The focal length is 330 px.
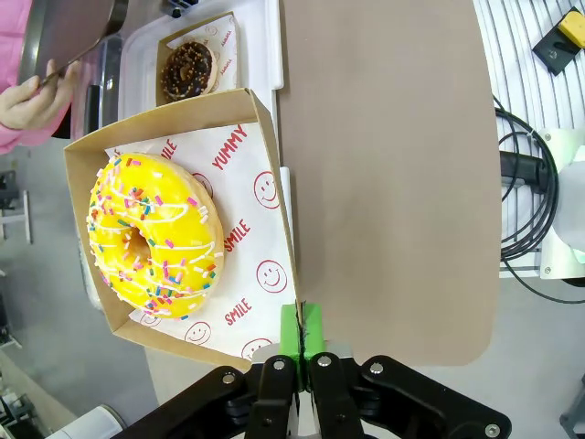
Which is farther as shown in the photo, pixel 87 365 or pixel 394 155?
pixel 87 365

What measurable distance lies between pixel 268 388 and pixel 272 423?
0.053 ft

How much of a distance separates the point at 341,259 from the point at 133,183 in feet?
0.969

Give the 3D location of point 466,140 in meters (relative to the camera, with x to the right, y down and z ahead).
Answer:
(0.200, -0.096, 0.334)

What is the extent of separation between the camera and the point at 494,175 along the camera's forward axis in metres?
0.327

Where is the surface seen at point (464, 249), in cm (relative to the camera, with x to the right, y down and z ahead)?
(20.2, 2.9, 34.9)

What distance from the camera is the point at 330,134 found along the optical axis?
0.392 meters

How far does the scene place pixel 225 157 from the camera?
164mm

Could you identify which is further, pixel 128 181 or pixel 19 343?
pixel 19 343

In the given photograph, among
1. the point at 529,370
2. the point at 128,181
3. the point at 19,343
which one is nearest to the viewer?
the point at 128,181

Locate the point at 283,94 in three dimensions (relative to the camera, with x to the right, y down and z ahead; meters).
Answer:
(-0.010, -0.168, 0.407)

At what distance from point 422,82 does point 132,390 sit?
2584 mm

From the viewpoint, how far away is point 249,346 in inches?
7.60

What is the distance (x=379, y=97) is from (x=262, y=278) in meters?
0.285

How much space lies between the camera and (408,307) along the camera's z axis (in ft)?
1.251

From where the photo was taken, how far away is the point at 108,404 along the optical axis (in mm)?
2248

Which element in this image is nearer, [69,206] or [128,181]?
[128,181]

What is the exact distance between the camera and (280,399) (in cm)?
8.8

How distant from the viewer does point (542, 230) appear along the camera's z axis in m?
0.389

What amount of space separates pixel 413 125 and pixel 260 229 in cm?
26.9

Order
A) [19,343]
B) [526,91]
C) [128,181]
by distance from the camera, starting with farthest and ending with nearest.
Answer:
1. [19,343]
2. [526,91]
3. [128,181]

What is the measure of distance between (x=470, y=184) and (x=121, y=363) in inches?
98.61

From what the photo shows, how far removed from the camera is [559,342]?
0.854 metres
